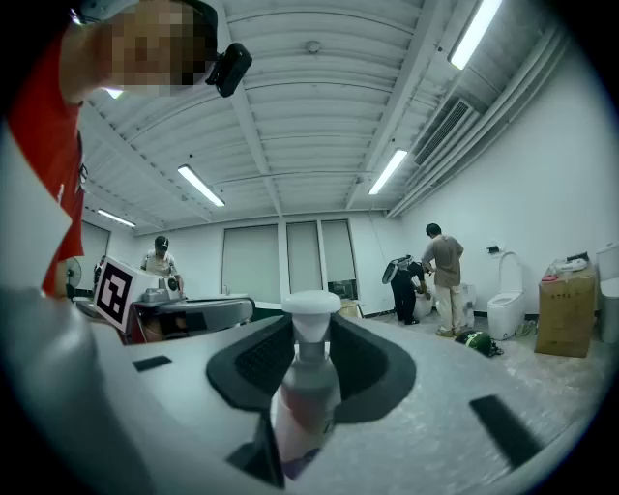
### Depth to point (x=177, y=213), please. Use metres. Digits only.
3.15

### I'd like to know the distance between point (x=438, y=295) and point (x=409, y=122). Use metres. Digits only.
2.50

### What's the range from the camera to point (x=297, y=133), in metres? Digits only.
1.74

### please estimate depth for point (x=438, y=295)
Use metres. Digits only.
1.64

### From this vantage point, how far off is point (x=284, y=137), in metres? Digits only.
1.78

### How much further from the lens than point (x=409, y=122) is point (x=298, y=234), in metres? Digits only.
2.38

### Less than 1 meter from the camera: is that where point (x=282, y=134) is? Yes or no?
no

